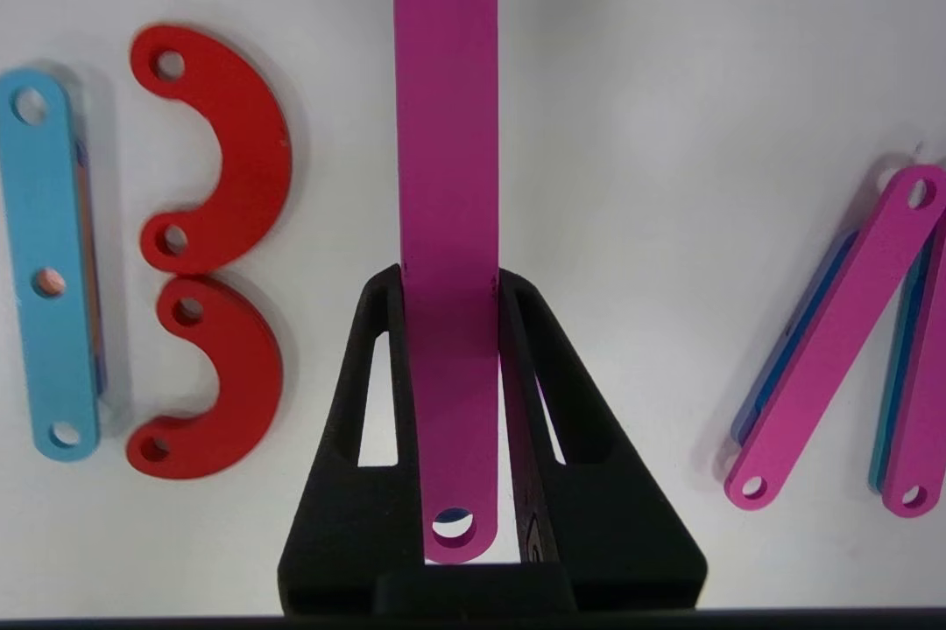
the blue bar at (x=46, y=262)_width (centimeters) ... 2.2
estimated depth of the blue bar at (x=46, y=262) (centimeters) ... 16.6
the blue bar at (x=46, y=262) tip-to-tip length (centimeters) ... 11.9
